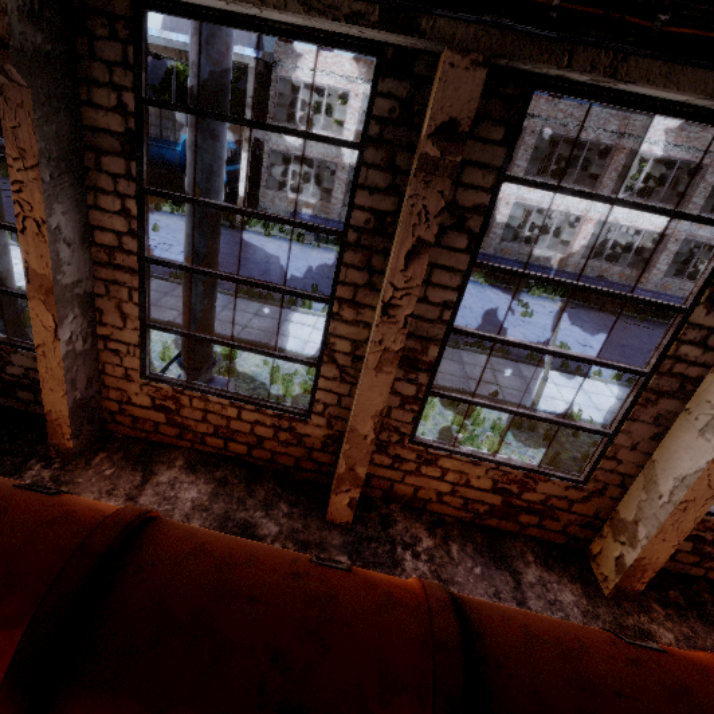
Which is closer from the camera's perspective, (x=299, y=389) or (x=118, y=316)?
(x=118, y=316)

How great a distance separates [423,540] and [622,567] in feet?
9.67

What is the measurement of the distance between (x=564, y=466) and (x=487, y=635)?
7.69m

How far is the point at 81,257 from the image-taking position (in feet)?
19.0

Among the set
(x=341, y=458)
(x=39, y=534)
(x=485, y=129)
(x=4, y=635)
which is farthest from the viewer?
(x=341, y=458)

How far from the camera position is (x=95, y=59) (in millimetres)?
4836

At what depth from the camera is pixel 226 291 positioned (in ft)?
48.8

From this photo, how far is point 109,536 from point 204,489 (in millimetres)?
3207

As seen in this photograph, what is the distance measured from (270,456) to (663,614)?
6603 millimetres

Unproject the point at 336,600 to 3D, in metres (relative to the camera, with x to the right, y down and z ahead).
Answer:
(-0.19, 2.06, 3.72)

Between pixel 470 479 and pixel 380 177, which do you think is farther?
pixel 470 479

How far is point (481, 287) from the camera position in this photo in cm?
2217

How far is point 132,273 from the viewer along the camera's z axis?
19.9 ft

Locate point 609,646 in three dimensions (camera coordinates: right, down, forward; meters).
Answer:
(2.25, 2.57, 4.07)

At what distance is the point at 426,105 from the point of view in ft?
15.8

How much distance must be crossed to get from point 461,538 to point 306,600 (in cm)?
440

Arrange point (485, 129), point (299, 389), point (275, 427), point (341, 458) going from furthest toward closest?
point (299, 389) > point (275, 427) > point (341, 458) > point (485, 129)

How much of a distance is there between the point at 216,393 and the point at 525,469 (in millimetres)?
5124

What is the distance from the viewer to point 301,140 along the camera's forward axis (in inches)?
892

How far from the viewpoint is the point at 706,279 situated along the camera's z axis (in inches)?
215

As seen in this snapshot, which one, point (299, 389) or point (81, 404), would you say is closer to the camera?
point (81, 404)

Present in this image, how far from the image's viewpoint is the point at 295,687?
320cm

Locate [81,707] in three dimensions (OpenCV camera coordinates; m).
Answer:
(-1.94, 2.45, 3.01)
